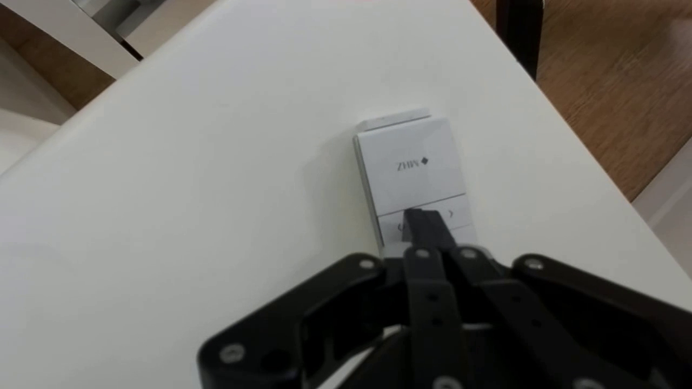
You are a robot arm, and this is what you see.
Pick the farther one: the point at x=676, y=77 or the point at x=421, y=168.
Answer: The point at x=676, y=77.
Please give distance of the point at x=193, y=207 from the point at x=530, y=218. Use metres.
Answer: 0.160 metres.
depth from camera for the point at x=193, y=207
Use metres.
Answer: 0.172 metres.
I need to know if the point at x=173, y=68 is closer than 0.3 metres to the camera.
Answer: Yes.
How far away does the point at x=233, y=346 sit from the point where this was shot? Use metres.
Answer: 0.088 metres.
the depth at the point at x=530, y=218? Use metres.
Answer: 0.198 metres.
